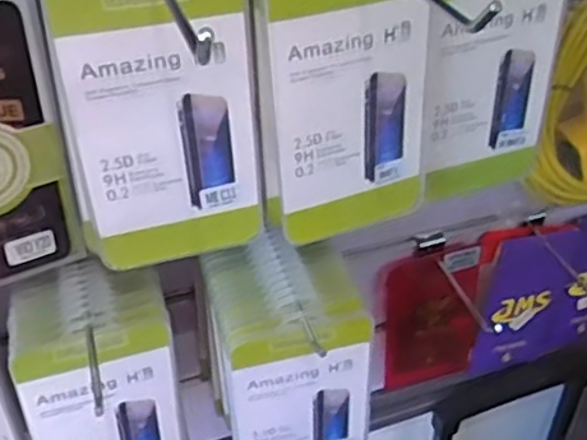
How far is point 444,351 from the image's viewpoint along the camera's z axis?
689 mm

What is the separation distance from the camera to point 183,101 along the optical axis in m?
0.372

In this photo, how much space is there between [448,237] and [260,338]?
0.792ft

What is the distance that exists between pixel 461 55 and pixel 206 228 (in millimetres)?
174

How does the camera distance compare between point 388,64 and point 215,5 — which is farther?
point 388,64

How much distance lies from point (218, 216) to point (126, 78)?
9.9 cm

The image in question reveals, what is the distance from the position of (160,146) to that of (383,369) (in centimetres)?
39.5

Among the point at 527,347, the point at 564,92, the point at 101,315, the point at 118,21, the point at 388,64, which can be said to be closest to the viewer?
the point at 118,21

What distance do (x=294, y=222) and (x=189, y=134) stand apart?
24.4cm

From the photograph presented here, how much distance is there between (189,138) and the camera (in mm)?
384

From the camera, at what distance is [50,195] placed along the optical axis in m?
0.415

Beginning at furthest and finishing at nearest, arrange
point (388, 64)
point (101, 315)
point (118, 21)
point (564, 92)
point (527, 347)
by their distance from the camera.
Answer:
point (527, 347) → point (564, 92) → point (101, 315) → point (388, 64) → point (118, 21)

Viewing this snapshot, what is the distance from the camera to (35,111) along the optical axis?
1.249 ft

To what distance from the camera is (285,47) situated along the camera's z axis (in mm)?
357

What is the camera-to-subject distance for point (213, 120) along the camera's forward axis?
15.06 inches

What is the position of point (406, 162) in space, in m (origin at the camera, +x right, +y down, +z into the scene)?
(0.066, -0.033, 0.432)

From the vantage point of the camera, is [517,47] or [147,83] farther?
[517,47]

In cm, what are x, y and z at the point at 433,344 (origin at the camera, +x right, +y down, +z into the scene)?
(12.7, 11.4, 67.9)

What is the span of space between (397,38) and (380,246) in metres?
0.276

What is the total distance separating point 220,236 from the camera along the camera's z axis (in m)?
0.432

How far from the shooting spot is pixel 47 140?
392mm

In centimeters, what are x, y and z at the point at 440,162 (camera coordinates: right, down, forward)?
(9.0, -3.5, 45.0)

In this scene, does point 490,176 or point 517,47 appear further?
point 490,176
